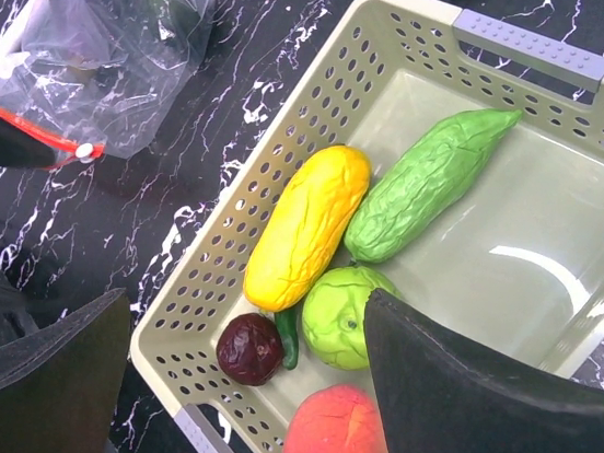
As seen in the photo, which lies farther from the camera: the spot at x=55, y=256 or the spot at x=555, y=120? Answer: spot at x=55, y=256
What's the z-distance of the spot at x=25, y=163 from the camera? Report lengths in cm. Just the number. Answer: 27.0
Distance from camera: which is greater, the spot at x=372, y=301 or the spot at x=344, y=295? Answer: spot at x=344, y=295
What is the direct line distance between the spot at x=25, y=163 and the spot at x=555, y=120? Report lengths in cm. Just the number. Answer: 31.5
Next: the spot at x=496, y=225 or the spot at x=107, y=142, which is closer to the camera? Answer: spot at x=496, y=225
